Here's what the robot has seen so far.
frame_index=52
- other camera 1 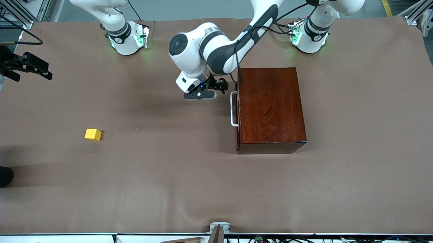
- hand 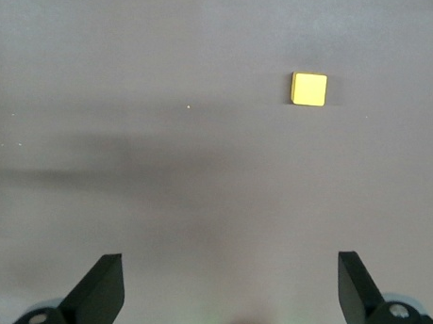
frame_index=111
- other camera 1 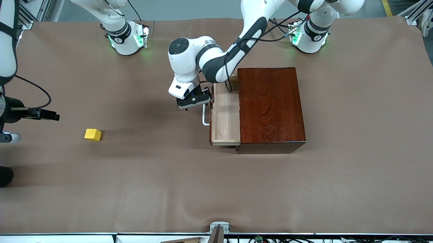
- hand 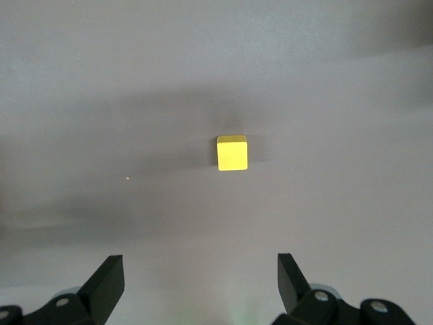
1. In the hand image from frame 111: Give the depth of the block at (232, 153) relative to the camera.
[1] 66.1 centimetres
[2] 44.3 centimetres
2
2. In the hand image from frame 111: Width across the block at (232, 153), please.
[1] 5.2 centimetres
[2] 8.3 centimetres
1
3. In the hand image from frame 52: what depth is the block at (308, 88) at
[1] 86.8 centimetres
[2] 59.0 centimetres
2
